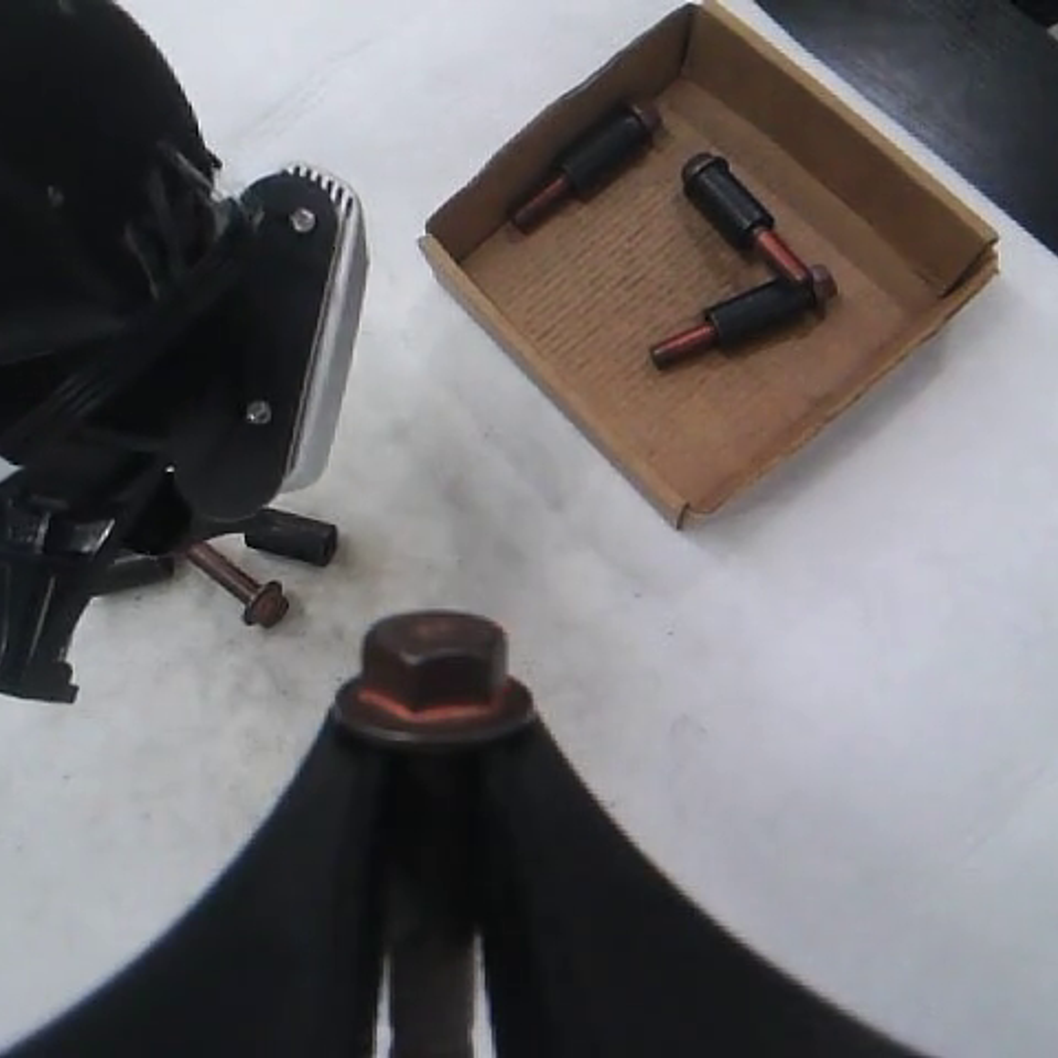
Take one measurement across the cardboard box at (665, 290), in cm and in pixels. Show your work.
True span ≈ 15.9 cm
Endpoints: (552, 398), (853, 113)
Span in pixels = √((853 - 552)² + (398 - 113)²) = 415 px
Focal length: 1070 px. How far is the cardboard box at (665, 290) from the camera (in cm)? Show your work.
Depth = focal length · true span / span in pixels = 1070 · 15.9 / 415 = 41.0 cm
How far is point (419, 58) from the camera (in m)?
0.49
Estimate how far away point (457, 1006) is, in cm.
11.3
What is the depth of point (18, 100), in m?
0.17
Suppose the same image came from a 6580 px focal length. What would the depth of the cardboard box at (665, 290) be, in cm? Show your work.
Depth = focal length · true span / span in pixels = 6580 · 15.9 / 415 = 252.1 cm
